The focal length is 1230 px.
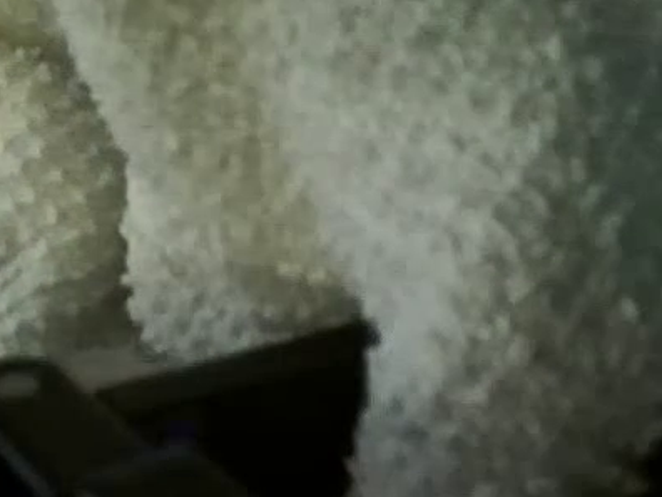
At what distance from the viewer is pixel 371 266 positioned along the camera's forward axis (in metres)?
0.127

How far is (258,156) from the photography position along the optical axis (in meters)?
0.131

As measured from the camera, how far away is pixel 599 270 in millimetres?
119

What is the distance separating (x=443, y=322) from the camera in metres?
0.121

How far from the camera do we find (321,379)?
5.05 inches

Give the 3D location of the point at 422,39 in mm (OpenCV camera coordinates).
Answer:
(9, -20, 120)

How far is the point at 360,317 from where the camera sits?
0.440 ft

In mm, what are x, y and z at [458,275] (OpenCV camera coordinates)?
(12, 2, 120)

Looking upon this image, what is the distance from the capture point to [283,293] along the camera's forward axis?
0.133 meters

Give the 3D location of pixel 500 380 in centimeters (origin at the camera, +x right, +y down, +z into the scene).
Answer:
(1.5, 1.2, 12.0)

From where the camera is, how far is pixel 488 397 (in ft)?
0.395

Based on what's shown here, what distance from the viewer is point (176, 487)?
3.74 inches

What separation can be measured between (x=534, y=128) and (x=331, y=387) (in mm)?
34
